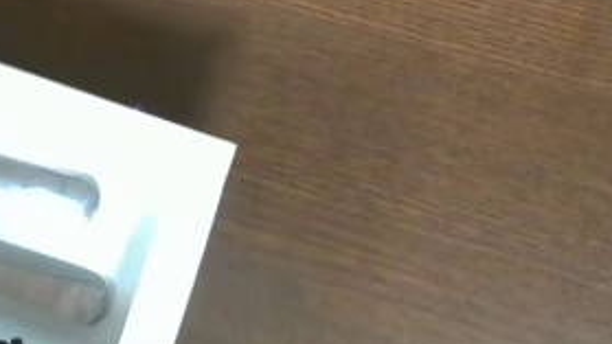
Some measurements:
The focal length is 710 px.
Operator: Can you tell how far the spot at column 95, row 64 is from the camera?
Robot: 30.6 centimeters
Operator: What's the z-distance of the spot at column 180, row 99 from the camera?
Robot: 30.1 centimeters
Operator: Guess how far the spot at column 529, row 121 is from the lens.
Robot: 27.8 centimeters
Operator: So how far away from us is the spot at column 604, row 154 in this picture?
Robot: 27.3 centimeters
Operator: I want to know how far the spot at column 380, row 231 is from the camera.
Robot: 28.8 centimeters
